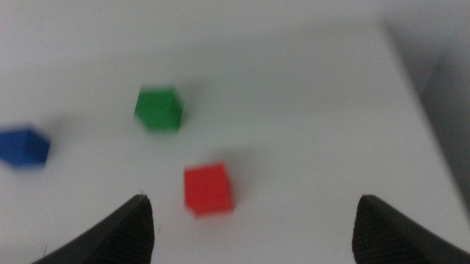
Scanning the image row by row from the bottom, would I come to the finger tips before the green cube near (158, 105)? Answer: Yes.
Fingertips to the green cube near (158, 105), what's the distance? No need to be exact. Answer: The fingertips are 0.37 m from the green cube near (158, 105).
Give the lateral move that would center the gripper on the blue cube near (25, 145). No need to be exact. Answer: Best guess: 0.29 m to the left.
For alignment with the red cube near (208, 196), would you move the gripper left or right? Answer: Left!
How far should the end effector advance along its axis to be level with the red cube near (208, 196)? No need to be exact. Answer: Around 0.24 m forward.
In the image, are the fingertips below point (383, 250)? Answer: No.
